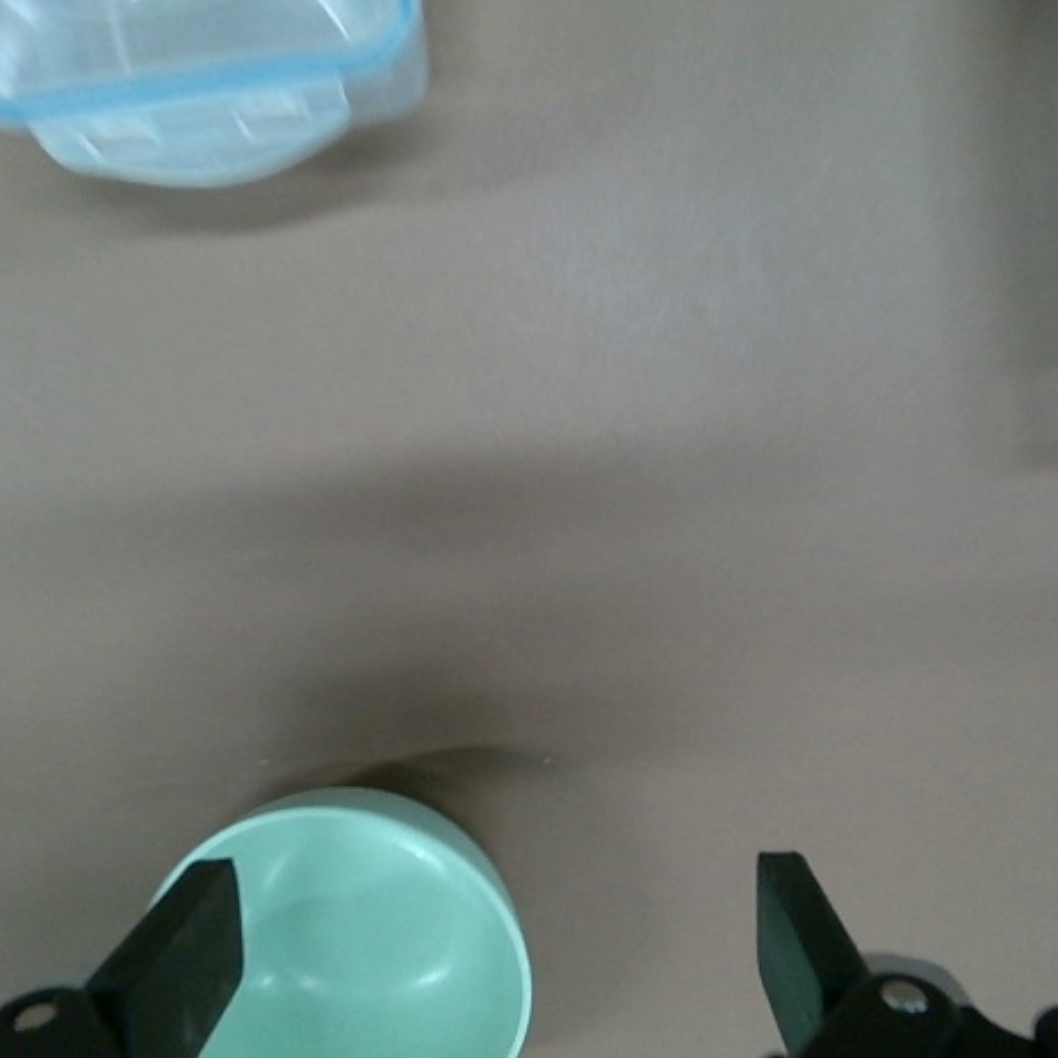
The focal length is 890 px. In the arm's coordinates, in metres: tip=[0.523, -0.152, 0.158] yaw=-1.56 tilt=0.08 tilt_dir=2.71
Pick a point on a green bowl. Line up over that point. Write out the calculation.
Green bowl: pixel (359, 958)
Going straight down, the gripper lands at: (538, 631)
Error right in the picture: about -0.070 m
Error up in the picture: about -0.129 m
Picture right, in the arm's axes = (cos(yaw), sin(yaw)) = (cos(-1.56), sin(-1.56)) = (0.011, -1.000)
Picture up, in the arm's axes = (-sin(yaw), cos(yaw)) = (1.000, 0.011)
Move = error right * picture right + error up * picture up = -0.070 * (0.011, -1.000) + (-0.129) * (1.000, 0.011) = (-0.130, 0.069) m
New position = tip + move = (0.523, -0.152) + (-0.130, 0.069) = (0.393, -0.083) m
Distance to move = sqrt((-0.130)^2 + 0.069^2) = 0.147 m
Lined up to begin with (within 0.02 m)? 0.147 >= 0.02, so no
